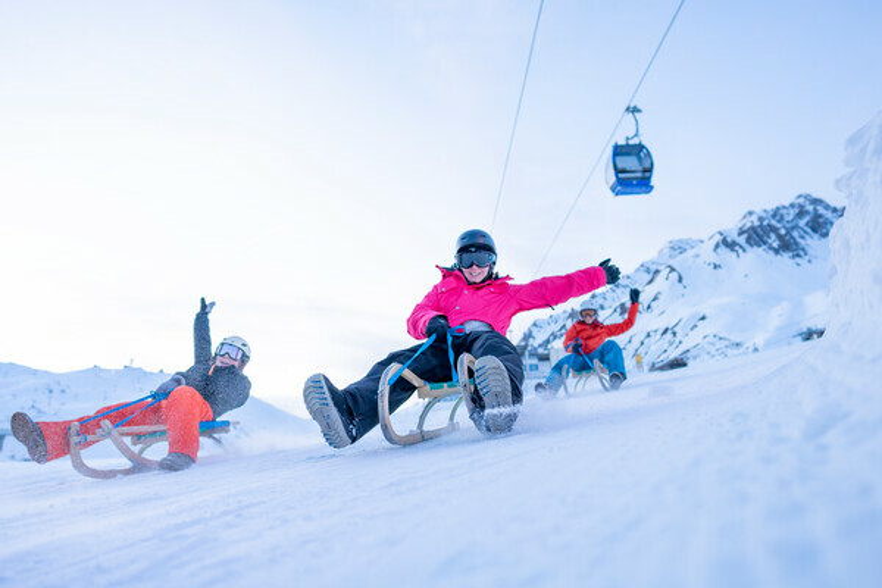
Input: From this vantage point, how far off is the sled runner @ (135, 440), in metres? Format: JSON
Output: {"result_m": 3.076}
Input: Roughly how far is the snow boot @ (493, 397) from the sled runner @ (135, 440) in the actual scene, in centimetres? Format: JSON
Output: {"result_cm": 199.3}
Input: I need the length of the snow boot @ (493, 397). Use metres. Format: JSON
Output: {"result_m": 0.276}
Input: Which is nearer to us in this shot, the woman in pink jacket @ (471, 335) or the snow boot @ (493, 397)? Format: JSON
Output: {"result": "snow boot"}
